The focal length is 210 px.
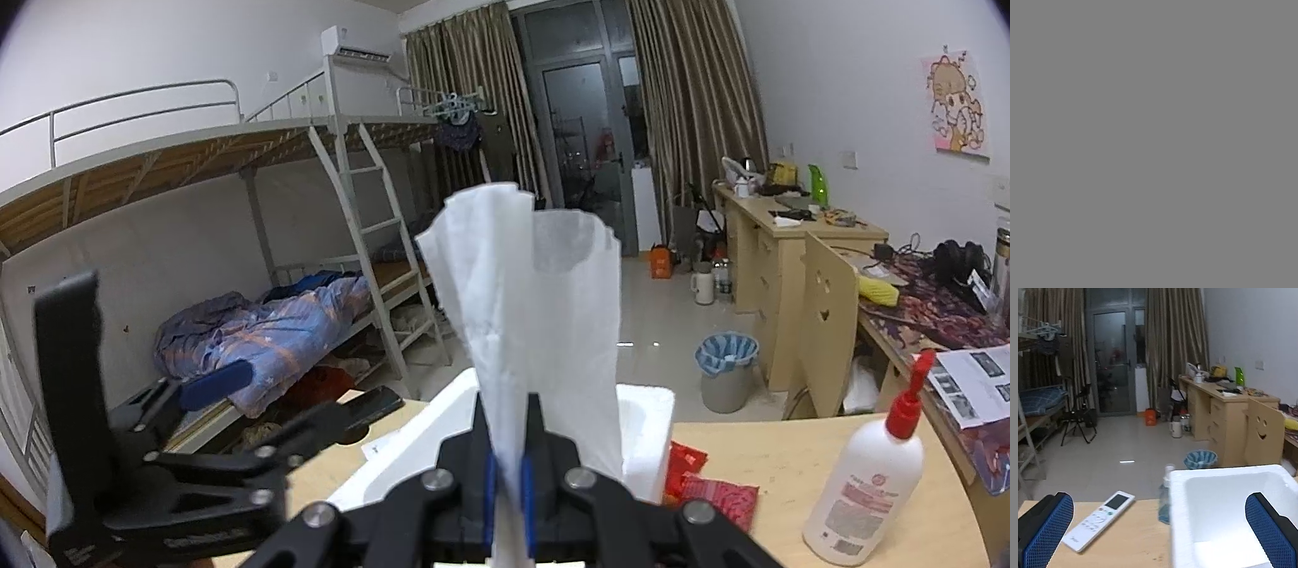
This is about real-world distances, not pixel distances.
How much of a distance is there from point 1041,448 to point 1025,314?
2.567 metres

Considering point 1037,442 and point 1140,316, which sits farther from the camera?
point 1140,316

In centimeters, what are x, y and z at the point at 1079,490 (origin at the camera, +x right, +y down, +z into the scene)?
(-69.3, 54.7, 165.8)

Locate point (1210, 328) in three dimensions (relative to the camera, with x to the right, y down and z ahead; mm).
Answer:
(876, -1680, 3079)

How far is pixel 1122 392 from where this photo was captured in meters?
3.662

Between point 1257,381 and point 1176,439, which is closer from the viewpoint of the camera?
point 1257,381

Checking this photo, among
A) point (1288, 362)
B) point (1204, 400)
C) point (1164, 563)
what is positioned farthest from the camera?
point (1204, 400)

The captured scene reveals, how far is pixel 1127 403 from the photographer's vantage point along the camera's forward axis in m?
3.729

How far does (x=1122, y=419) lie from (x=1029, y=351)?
2.185 meters

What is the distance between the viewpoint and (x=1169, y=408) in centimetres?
315.7

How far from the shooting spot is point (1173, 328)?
320.3 cm

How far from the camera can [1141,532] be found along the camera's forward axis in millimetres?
361

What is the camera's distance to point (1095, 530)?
0.340 m

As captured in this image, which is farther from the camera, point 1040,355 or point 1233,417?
point 1040,355

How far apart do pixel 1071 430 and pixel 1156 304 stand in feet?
8.346

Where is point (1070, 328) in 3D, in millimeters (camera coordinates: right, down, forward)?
(-1493, -1712, 3004)

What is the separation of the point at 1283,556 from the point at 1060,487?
76.18 inches

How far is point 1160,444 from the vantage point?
8.385 feet

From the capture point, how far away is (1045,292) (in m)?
2.733

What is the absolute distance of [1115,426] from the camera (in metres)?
3.232

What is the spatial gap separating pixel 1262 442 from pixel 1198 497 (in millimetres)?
846

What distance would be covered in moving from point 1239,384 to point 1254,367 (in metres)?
0.322

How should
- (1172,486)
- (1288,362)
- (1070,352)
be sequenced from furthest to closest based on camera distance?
1. (1070,352)
2. (1288,362)
3. (1172,486)
